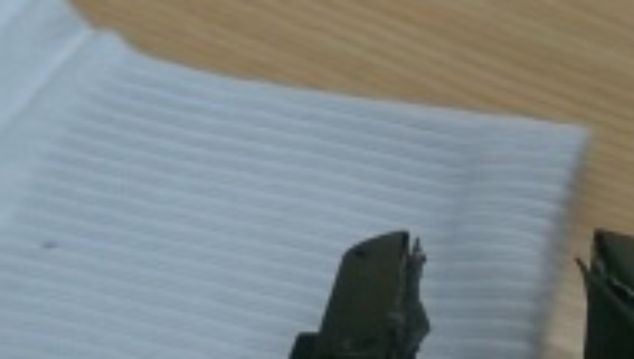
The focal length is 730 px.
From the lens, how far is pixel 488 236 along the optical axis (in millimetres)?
137

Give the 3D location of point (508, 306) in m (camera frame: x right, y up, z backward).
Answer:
(0.035, -0.023, -0.128)

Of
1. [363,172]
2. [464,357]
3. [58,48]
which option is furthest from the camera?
[58,48]

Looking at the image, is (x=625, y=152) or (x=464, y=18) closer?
(x=625, y=152)

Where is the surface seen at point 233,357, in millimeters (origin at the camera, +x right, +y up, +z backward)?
(-15, -32, -135)

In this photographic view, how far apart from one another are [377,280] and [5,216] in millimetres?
101

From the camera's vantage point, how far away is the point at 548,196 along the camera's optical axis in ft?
0.45

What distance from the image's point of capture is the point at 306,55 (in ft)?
0.55

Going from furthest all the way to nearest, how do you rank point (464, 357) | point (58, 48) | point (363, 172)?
point (58, 48)
point (363, 172)
point (464, 357)

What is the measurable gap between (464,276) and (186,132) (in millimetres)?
67

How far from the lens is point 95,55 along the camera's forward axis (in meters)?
0.18

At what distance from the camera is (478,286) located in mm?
132

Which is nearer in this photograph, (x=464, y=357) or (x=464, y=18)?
(x=464, y=357)

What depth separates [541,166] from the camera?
0.466ft

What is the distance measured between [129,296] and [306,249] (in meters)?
0.04

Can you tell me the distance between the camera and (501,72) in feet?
0.51

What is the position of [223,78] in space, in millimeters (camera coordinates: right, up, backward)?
(-20, 22, -168)

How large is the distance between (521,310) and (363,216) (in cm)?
3.7

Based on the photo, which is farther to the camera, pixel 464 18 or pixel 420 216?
pixel 464 18

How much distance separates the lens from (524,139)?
0.15m

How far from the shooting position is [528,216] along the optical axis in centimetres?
13.6

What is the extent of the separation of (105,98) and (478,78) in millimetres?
81

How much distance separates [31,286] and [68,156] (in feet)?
0.10
